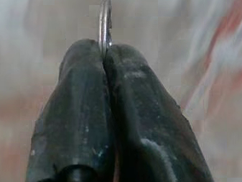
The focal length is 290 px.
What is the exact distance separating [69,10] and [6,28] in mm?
50

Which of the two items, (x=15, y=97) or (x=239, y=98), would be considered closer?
(x=15, y=97)

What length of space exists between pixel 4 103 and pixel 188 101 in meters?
0.209

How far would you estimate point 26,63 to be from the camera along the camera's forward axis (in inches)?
9.16

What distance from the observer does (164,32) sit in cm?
27.6

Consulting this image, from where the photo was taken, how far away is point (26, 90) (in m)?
0.248

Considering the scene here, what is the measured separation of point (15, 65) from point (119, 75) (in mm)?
181

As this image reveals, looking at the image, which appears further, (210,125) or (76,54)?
(210,125)

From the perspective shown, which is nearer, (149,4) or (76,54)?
(76,54)

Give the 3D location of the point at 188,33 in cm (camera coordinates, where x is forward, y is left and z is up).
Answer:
(29.0, -6.5, 5.7)

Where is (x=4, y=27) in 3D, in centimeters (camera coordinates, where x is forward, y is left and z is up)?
(20.7, 8.8, 4.7)

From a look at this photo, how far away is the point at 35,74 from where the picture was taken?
242 mm

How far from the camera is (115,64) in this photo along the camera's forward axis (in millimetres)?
77

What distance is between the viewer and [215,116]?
1.300 ft

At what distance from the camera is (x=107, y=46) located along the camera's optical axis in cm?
9.5

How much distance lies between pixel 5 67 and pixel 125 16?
0.109 meters

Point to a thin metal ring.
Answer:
[105, 24]

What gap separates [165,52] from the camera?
29.2 cm
